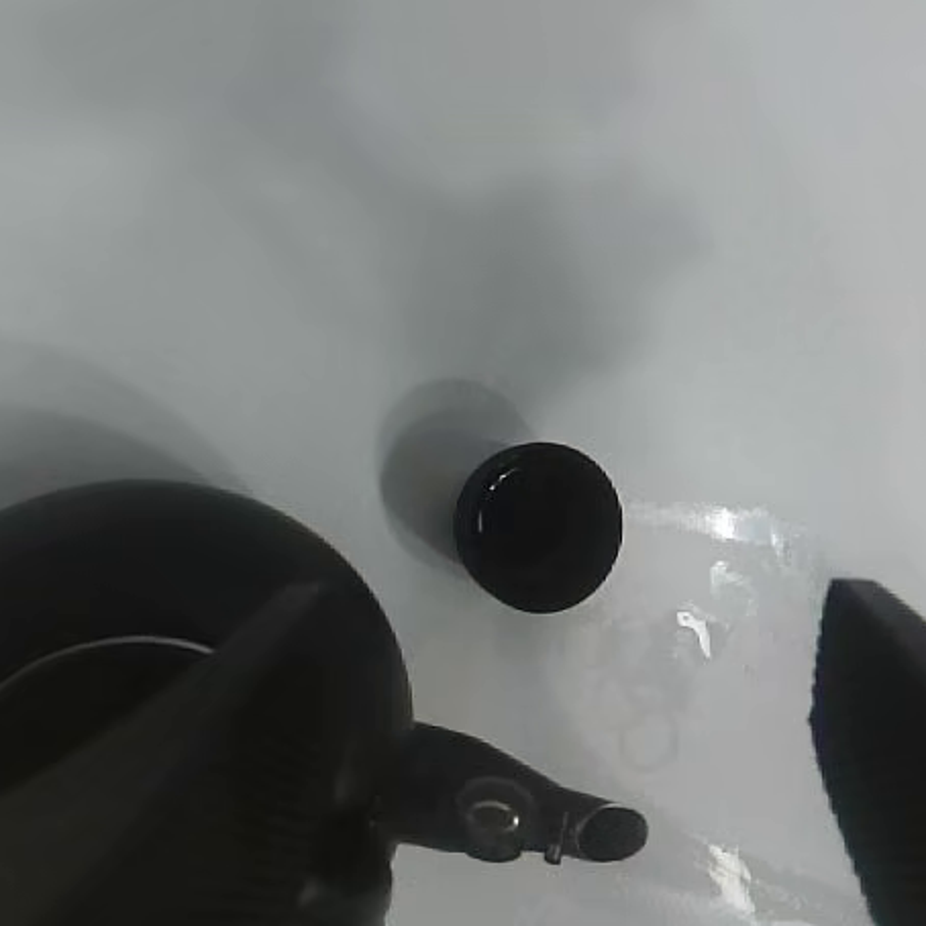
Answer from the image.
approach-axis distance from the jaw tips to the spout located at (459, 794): 87 millimetres
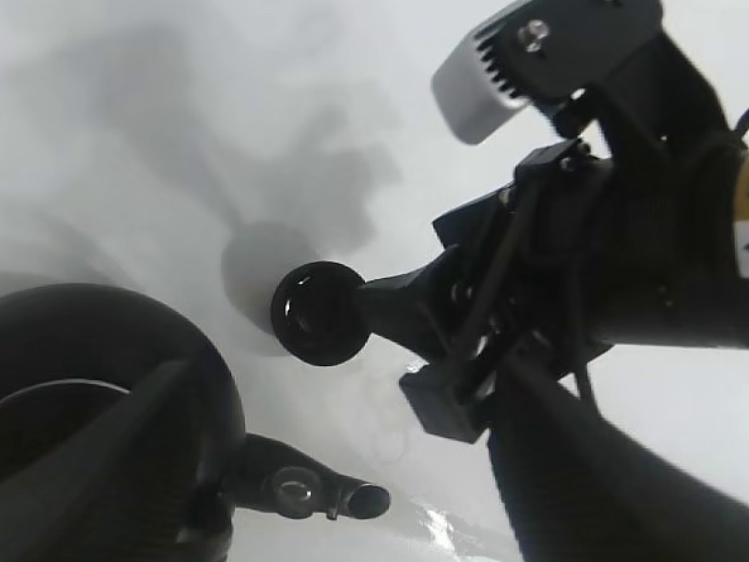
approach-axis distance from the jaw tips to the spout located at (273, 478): 89 millimetres
